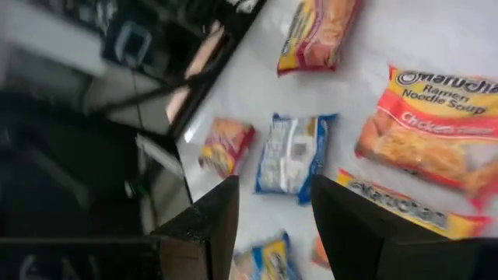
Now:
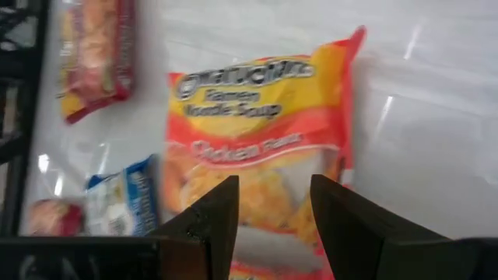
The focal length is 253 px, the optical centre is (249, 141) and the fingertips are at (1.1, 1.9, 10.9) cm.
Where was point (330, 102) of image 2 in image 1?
out of view
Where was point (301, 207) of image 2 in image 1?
[477, 170]
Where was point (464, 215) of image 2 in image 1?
out of view
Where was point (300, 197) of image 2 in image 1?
[478, 165]
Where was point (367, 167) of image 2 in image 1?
out of view
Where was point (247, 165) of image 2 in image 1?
[443, 137]
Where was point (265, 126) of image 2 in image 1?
[467, 118]
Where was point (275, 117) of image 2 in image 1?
[478, 114]
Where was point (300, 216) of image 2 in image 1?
[475, 175]
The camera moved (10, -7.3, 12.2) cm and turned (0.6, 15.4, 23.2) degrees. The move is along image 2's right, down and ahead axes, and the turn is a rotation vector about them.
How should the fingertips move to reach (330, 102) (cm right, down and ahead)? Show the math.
Same point in image 1: out of view, so can't triangulate
Depth by eye ≈ 13.1 cm
Right of the camera = (x - centre x) × depth / focal length = (330 - 249) × 13.1 / 253 = 4.2 cm
Down from the camera = (y - centre y) × depth / focal length = (102 - 141) × 13.1 / 253 = -2.0 cm
Offset = (right, down, depth) - fingertips = (4.2, -2.0, 13.1) - (1.1, 1.9, 10.9) = (3.1, -3.9, 2.2) cm
Between the fingers? no
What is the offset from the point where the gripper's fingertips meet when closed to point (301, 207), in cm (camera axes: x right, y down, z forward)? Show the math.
Same point in image 1: (477, 170)
Lens distortion: small
Without the rotation = (477, 170) rotated by (-0.6, -15.4, -23.2) degrees = (372, 103)
Shift in y = 103 - 207 = -104 px
Pixels from centre = 103 - 141 = -38 px
Depth = (focal length × move down - pixels from centre × move ahead) / shift = (253 × (-7.3) - (-38) × 12.2) / (-104) = (-1846.9 - (-463.6)) / (-104) = -1383.3 / (-104) = 13.3 cm
Right of the camera = (x - centre x) × depth / focal length = (301 - 249) × 13.3 / 253 = 2.7 cm
Down from the camera = (y - centre y) × depth / focal length = (207 - 141) × 13.3 / 253 = 3.5 cm
Offset = (right, down, depth) - fingertips = (2.7, 3.5, 13.3) - (1.1, 1.9, 10.9) = (1.6, 1.6, 2.4) cm
Between the fingers? no
